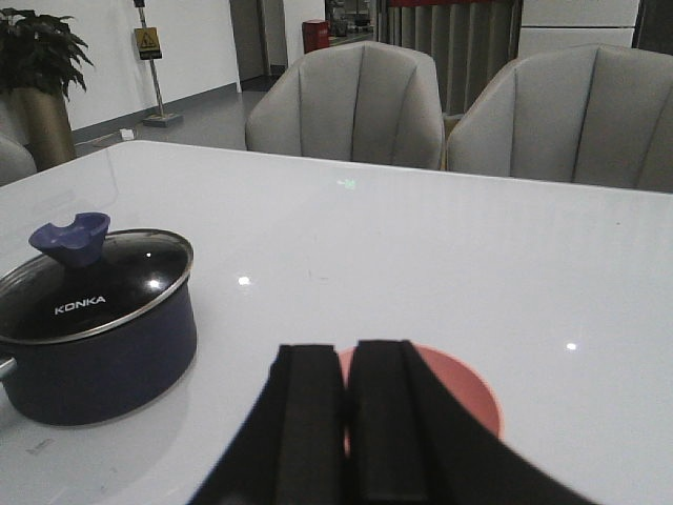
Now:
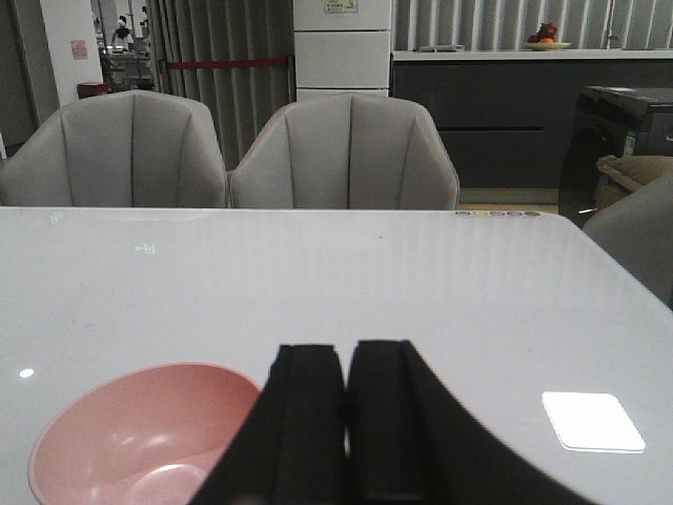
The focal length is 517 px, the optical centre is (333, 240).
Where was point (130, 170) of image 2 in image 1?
[353, 121]
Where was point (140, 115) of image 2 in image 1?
[367, 67]
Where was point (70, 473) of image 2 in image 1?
hidden
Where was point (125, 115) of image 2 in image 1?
[354, 67]
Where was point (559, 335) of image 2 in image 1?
out of view
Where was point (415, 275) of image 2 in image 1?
[660, 274]
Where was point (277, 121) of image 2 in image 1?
[504, 76]
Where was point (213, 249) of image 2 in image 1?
[431, 215]
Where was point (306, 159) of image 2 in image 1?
[532, 119]
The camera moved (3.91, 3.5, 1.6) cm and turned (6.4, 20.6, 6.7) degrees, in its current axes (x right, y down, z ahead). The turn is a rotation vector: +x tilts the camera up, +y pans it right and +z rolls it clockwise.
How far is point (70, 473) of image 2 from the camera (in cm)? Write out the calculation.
Same point in image 1: hidden, so can't triangulate
Estimated depth ≈ 31.3 cm
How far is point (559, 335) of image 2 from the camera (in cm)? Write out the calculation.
Same point in image 1: out of view, so can't triangulate
Estimated depth ≈ 51.2 cm
